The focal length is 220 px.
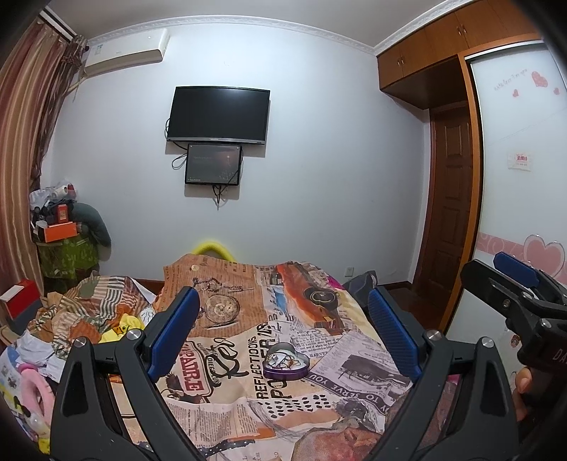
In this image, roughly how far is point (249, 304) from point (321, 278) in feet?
1.256

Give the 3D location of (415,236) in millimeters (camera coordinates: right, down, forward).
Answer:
(1412, 69, 2039)

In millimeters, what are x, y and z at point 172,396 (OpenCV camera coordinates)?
(-204, 307, 275)

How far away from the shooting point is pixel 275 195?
1605 millimetres

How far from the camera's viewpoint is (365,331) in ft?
2.315

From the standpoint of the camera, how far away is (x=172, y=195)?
1.425m

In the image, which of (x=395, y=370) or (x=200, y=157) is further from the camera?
(x=200, y=157)

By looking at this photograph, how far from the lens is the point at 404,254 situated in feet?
6.723

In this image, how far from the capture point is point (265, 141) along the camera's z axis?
1457mm

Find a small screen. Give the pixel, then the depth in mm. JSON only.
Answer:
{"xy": [213, 164], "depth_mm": 1387}

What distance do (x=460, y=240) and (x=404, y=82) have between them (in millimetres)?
1458

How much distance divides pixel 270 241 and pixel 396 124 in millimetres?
1628

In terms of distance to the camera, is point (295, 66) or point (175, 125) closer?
point (175, 125)

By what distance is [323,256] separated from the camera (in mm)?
1810

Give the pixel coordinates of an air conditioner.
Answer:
(127, 53)

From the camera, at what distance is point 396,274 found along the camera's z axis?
82.04 inches

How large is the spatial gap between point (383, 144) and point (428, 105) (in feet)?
2.557

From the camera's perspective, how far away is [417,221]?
2.000m

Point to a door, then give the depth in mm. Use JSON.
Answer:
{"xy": [450, 199], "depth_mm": 1578}

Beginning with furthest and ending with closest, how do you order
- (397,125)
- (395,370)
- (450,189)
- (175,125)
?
1. (397,125)
2. (450,189)
3. (175,125)
4. (395,370)

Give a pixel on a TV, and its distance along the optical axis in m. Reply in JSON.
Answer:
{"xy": [218, 115], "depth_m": 1.324}
